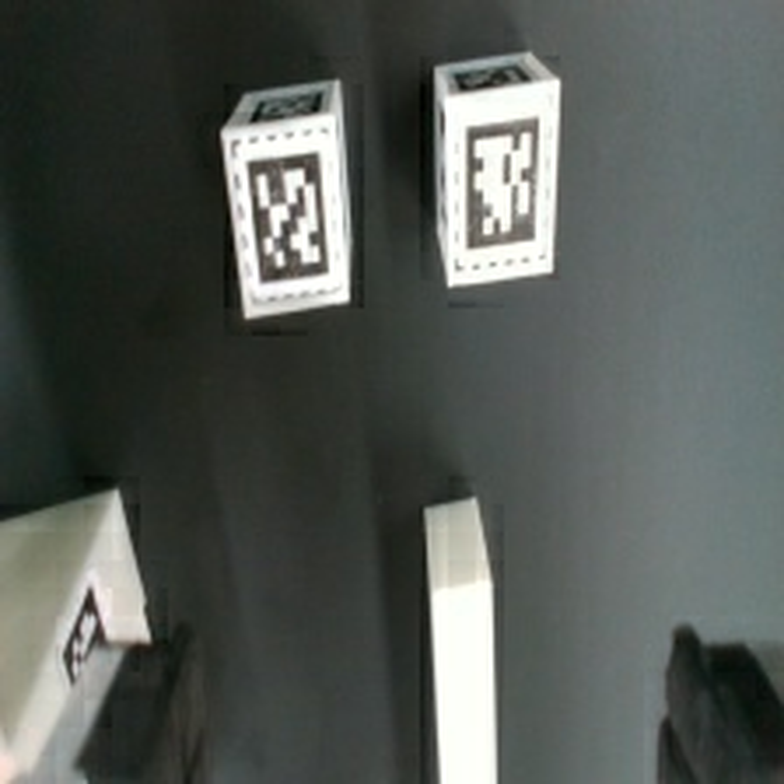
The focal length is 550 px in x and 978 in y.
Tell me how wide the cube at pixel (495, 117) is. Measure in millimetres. Something like 32 millimetres.
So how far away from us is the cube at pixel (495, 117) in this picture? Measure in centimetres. The camera is 15.1 centimetres from the cube at pixel (495, 117).
